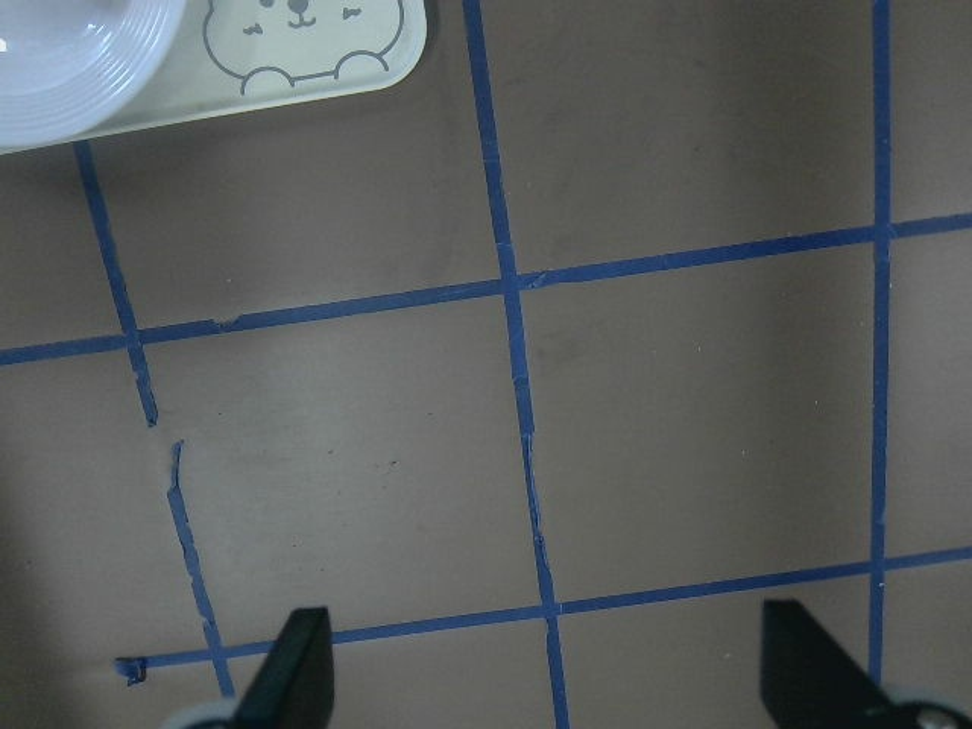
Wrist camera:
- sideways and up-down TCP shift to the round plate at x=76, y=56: 10.0 inches left, 8.2 inches up
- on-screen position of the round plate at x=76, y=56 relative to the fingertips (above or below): above
